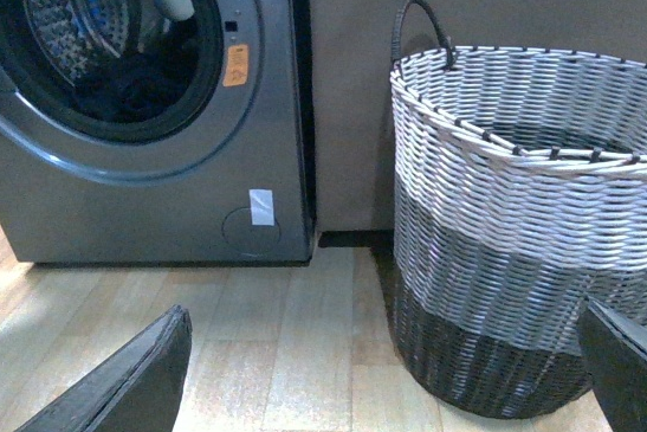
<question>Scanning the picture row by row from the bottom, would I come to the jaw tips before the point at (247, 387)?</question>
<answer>No.</answer>
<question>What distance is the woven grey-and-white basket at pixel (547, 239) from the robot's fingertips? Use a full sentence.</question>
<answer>The gap between the jaw tips and the woven grey-and-white basket at pixel (547, 239) is about 0.416 metres.</answer>
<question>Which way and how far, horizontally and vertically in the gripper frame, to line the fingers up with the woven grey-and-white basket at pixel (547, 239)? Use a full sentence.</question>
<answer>Aligning the claw with the woven grey-and-white basket at pixel (547, 239) in gripper coordinates takes 0.202 metres to the right and 0.189 metres down.</answer>
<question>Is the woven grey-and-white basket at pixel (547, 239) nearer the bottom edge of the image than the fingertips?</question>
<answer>No.</answer>
